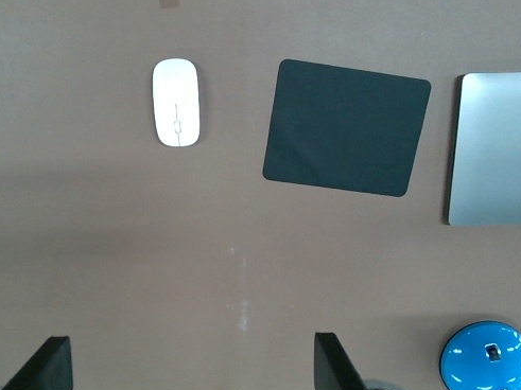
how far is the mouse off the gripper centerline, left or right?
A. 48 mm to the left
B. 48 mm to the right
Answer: A
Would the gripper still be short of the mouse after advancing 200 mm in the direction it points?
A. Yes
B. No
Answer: A
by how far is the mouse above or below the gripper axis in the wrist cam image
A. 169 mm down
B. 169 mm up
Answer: B
